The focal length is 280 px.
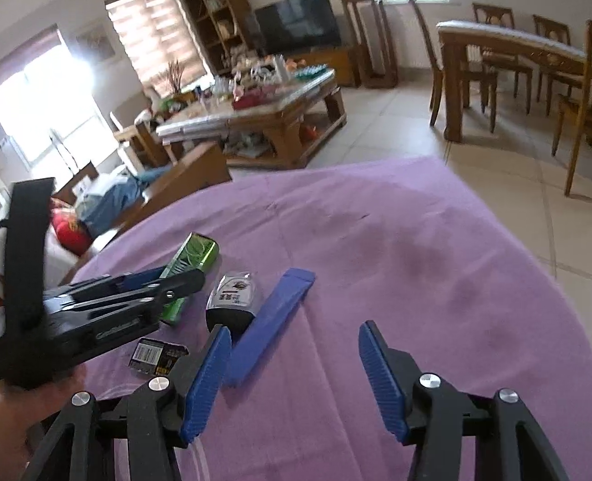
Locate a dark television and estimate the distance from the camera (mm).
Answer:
(297, 24), 2653 mm

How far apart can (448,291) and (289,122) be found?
163.6 cm

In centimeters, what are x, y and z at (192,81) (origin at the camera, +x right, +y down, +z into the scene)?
(-151.9, -238.7, 350.4)

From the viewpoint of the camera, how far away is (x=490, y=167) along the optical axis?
1301 millimetres

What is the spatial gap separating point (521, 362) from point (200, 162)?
3.368 ft

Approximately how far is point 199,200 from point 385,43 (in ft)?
9.853

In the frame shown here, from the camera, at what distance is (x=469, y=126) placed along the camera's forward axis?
1.654m

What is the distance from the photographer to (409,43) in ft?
7.739

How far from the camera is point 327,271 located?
20.3cm

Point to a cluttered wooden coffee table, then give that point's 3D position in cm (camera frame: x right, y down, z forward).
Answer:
(274,110), at (-12.2, -75.0, 150.2)

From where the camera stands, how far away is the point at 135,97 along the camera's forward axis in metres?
2.883

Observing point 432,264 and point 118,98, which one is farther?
point 118,98

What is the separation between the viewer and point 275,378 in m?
0.157

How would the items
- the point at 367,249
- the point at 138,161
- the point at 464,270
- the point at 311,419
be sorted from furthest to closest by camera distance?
the point at 138,161
the point at 367,249
the point at 464,270
the point at 311,419

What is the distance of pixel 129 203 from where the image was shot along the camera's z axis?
0.817 m

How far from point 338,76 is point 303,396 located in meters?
3.256

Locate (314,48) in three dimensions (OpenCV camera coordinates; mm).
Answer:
(221, -2306, 2800)

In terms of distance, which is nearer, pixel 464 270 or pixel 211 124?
pixel 464 270

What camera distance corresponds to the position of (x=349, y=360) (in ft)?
0.499
